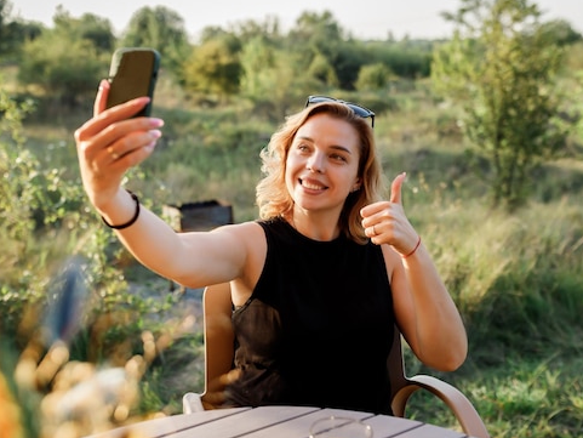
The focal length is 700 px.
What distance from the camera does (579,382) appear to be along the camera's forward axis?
392cm

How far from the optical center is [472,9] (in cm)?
938

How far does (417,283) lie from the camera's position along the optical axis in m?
1.93

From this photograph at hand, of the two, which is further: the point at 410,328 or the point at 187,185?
the point at 187,185

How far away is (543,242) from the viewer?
5.60 metres

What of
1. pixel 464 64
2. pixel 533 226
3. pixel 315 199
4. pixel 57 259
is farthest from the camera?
pixel 464 64

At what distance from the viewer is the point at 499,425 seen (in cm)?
339

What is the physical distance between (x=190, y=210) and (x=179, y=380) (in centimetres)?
215

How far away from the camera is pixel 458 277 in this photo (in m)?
4.82

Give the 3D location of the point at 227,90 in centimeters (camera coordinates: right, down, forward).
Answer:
(-198, -396, 2152)

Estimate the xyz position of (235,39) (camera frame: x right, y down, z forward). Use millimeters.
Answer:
(-1998, -6426, 24998)

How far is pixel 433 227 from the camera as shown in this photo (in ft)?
18.4

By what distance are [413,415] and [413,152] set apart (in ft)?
31.9

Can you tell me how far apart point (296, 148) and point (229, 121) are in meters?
14.3

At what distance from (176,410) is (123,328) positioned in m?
0.81

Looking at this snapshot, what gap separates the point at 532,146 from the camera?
7803 mm

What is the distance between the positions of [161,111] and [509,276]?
13224 millimetres

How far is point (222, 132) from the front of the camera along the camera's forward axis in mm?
14100

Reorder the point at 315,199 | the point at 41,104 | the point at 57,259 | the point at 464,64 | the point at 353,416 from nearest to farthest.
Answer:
the point at 353,416 → the point at 315,199 → the point at 57,259 → the point at 464,64 → the point at 41,104

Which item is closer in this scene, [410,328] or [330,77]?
[410,328]

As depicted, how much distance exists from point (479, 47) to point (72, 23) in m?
15.0

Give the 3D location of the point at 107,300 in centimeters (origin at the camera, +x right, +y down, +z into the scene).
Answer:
(-111, 49, 420)

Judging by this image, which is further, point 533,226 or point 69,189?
point 533,226
